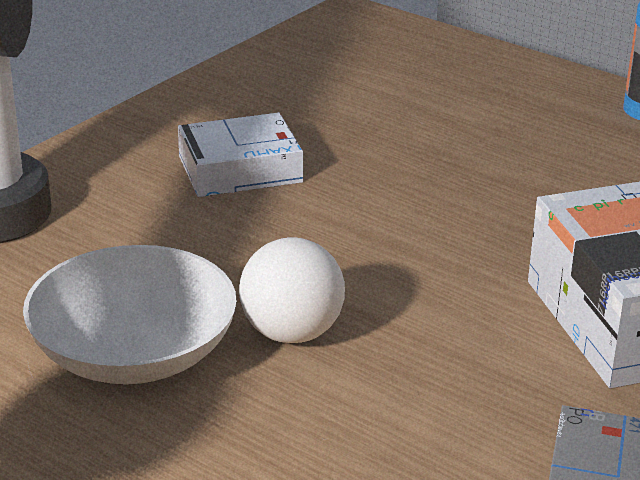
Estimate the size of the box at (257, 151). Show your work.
Actual size ~ 9.1 cm
Endpoints: (182, 162), (299, 146)
Size in pixels = sqrt((299 - 182)**2 + (162 - 146)**2) = 118 px
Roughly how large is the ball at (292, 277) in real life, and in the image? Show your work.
Actual size ~ 6.5 cm
Endpoints: (292, 237), (292, 342)
Size in pixels = 342 - 237 = 105 px
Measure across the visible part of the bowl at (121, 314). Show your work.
Actual size ~ 12.7 cm
Endpoints: (23, 314), (232, 314)
Size in pixels = 232 - 23 = 209 px
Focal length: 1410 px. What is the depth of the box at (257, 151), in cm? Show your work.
Depth = focal length * actual size / size in pixels = 1410 * 9.1 / 118 = 108.7 cm
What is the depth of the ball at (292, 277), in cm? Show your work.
Depth = focal length * actual size / size in pixels = 1410 * 6.5 / 105 = 87.3 cm
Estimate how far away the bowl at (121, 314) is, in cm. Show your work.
Depth = focal length * actual size / size in pixels = 1410 * 12.7 / 209 = 85.7 cm
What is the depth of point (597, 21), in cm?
146.2
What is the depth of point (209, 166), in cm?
104.1
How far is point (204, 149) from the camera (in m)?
1.057
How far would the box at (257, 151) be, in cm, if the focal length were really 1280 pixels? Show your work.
Depth = focal length * actual size / size in pixels = 1280 * 9.1 / 118 = 98.7 cm
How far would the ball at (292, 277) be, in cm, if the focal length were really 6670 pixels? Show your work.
Depth = focal length * actual size / size in pixels = 6670 * 6.5 / 105 = 412.9 cm
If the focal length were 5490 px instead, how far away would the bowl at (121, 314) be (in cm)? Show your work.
Depth = focal length * actual size / size in pixels = 5490 * 12.7 / 209 = 333.6 cm
